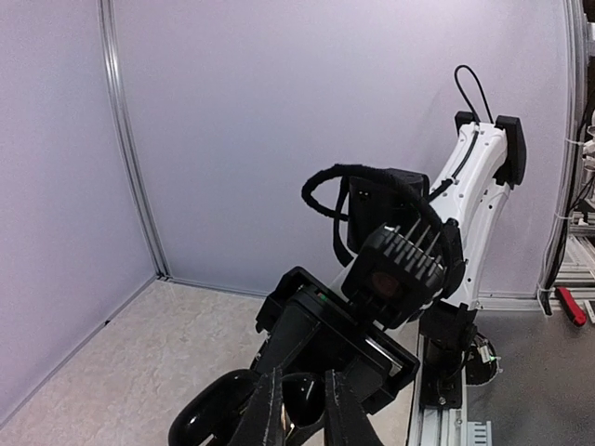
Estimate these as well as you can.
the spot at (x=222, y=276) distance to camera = 881 mm.
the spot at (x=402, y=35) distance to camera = 496 mm.
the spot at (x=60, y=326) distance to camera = 602 mm.
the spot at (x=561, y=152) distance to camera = 475 mm.
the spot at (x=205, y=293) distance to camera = 799 mm.
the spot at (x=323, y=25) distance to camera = 531 mm.
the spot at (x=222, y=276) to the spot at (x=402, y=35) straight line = 727 mm.
